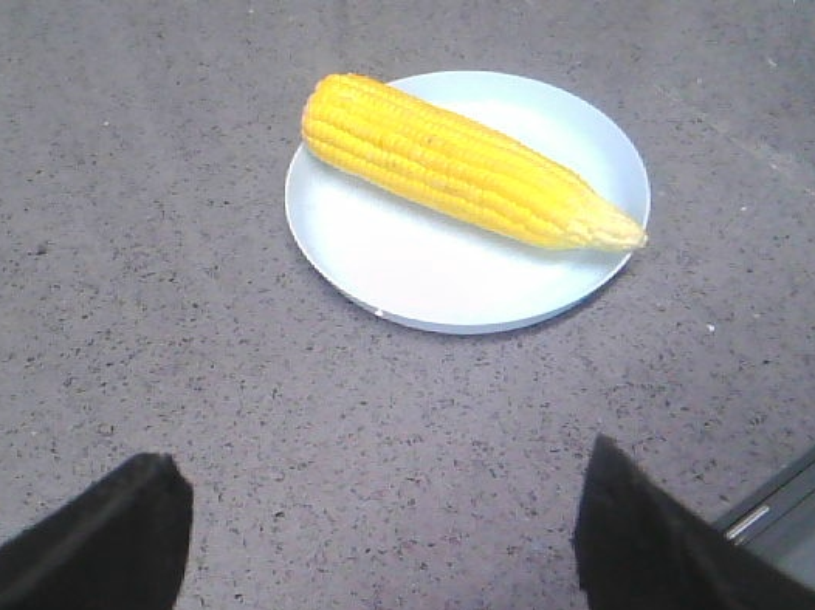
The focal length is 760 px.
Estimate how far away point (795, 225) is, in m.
0.385
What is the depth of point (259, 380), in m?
0.346
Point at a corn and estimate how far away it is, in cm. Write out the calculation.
Pixel: (460, 163)
Endpoints: (305, 104), (642, 243)
Apparent size = sqrt((642 - 305)**2 + (243 - 104)**2) = 365 px
Real size ~ 17.9 cm
Depth = focal length * real size / apparent size = 760 * 17.9 / 365 = 37.3 cm
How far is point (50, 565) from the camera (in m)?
0.079
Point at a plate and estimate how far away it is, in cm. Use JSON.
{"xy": [414, 271], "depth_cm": 37.2}
